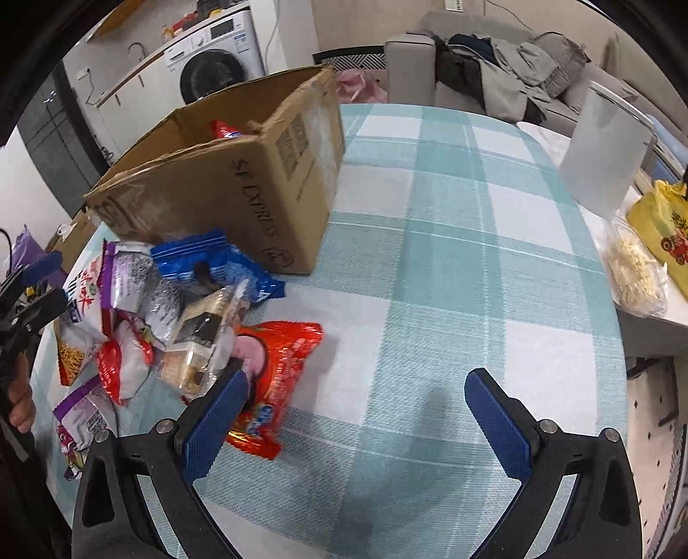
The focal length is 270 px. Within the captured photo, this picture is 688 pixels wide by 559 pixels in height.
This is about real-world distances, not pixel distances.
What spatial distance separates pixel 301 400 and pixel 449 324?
0.092 metres

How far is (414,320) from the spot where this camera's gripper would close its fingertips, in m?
0.044

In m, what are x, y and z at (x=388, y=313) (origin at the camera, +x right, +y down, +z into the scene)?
(0.019, 0.009, 0.152)

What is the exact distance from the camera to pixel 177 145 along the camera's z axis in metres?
0.210

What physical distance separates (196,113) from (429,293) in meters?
0.291

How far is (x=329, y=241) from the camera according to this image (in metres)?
0.184

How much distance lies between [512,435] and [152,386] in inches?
8.19

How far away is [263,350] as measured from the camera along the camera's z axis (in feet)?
0.393

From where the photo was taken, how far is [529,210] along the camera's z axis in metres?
0.187

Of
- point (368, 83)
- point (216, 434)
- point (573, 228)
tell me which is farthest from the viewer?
point (368, 83)

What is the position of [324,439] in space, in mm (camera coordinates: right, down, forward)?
(-16, 71, 119)

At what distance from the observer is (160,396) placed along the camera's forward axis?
13.4 centimetres

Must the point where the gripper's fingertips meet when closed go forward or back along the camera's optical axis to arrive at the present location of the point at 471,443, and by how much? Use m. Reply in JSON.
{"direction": "back", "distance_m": 0.019}

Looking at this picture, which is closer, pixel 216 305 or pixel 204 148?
pixel 204 148

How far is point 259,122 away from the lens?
0.672 ft

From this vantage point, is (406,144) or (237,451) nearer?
(237,451)

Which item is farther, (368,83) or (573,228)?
(368,83)

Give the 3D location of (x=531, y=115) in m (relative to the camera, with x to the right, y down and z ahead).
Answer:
(0.660, -0.686, 0.649)

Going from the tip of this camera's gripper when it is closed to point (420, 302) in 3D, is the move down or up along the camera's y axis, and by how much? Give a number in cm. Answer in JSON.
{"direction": "up", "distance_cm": 3.4}

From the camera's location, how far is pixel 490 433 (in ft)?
0.258

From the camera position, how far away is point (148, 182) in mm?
98

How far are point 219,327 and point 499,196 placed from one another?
0.232 m

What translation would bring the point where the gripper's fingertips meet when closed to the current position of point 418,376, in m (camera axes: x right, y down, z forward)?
(0.031, 0.004, 0.002)

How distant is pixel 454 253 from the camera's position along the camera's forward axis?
16.9 cm

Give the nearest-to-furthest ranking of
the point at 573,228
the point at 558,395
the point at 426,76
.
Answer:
1. the point at 558,395
2. the point at 573,228
3. the point at 426,76

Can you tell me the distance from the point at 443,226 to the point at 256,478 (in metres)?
0.202

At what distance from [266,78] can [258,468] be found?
0.950 feet
